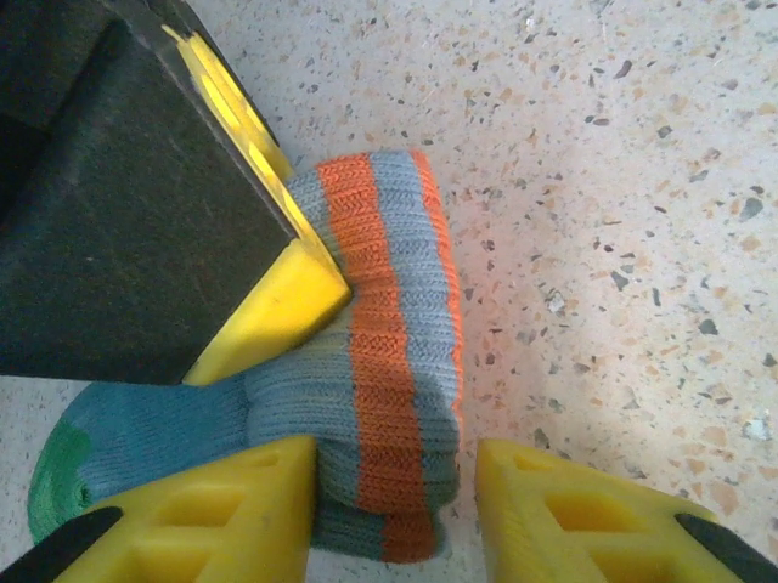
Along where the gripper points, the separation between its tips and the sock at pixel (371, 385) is 0.006 metres.
